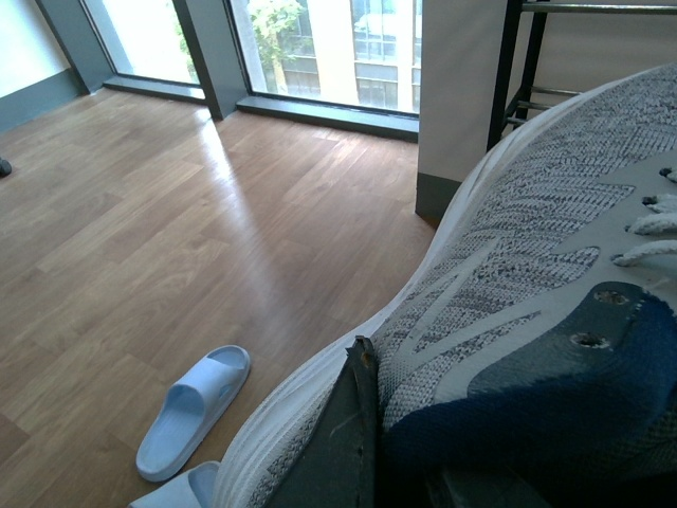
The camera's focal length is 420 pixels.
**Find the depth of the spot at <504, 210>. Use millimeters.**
123 mm

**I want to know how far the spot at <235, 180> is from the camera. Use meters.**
1.317 m

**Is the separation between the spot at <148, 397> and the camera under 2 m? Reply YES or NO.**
YES

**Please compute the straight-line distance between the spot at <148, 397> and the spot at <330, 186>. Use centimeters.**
72.3 cm

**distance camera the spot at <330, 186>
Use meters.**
1.221 m

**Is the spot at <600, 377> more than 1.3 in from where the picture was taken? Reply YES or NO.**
YES

